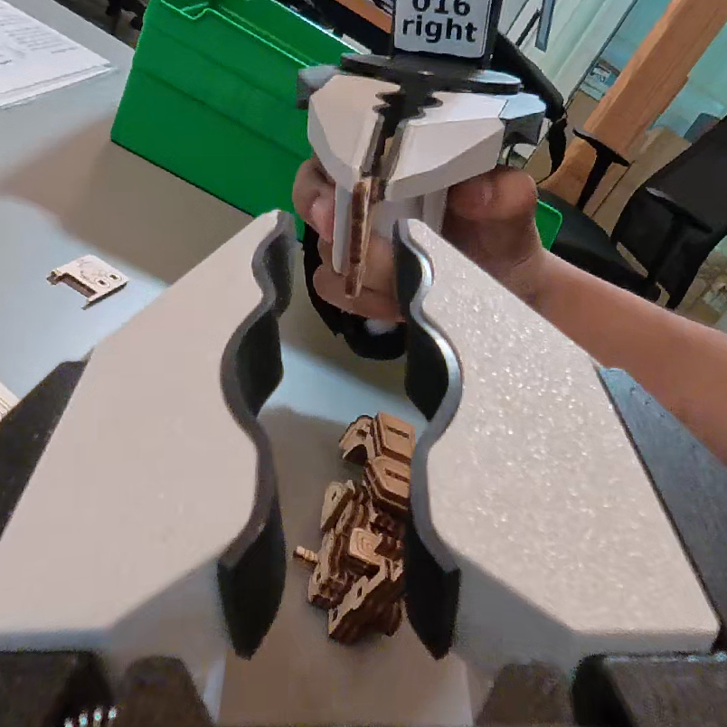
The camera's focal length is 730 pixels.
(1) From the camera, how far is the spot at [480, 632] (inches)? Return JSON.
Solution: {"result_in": 2.9}
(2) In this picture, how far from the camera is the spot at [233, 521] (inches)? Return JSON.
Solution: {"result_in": 3.0}
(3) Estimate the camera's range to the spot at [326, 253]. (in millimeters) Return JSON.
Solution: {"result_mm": 287}
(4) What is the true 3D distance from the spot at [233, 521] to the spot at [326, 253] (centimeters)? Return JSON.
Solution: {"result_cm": 22.1}
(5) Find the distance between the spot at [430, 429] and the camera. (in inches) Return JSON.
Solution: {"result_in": 3.6}
